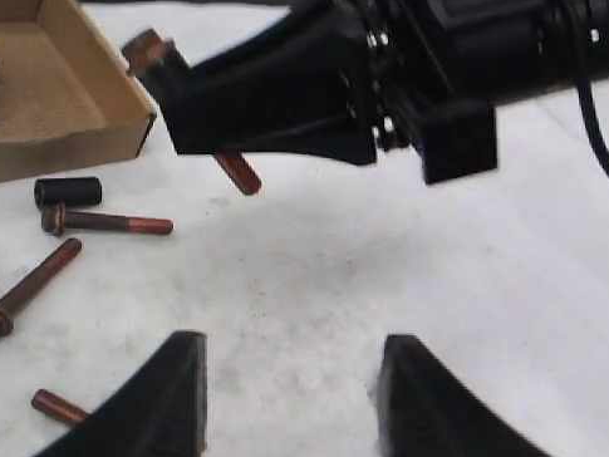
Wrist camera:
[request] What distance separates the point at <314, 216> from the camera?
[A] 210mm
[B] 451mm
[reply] B
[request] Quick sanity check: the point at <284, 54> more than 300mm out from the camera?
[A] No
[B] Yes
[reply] A
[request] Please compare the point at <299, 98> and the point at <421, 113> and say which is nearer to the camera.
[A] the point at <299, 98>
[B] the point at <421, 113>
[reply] B
